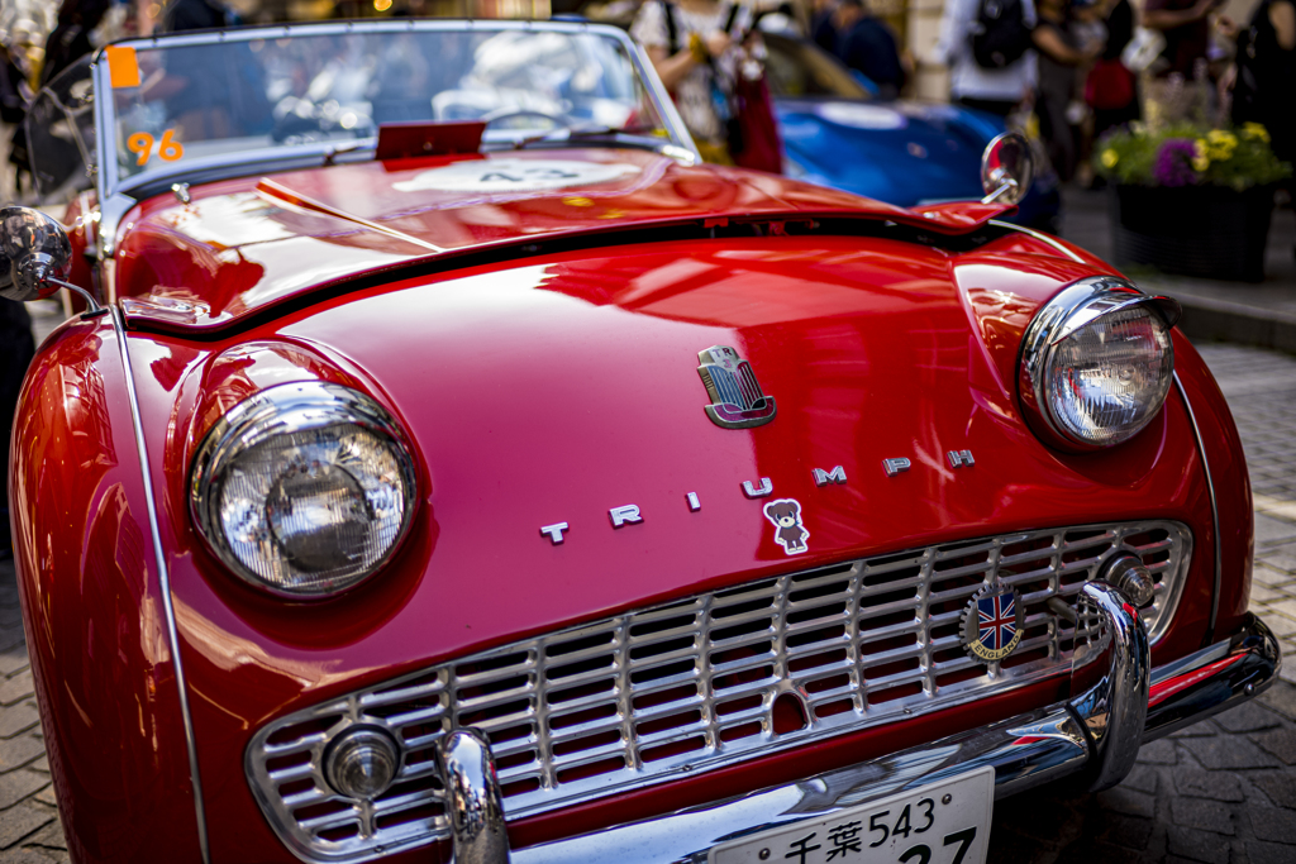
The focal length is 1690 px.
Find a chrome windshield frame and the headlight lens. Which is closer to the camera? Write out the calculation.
Chrome windshield frame: pixel (325, 148), depth: about 273.8 cm
Headlight lens: pixel (304, 488), depth: about 164.2 cm
Comparison: 164.2 < 273.8
Closer to the camera: headlight lens
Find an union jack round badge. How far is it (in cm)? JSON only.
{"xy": [992, 624], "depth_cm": 185.3}
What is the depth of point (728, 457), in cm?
179.7
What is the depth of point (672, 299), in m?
1.927
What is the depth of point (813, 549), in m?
1.749
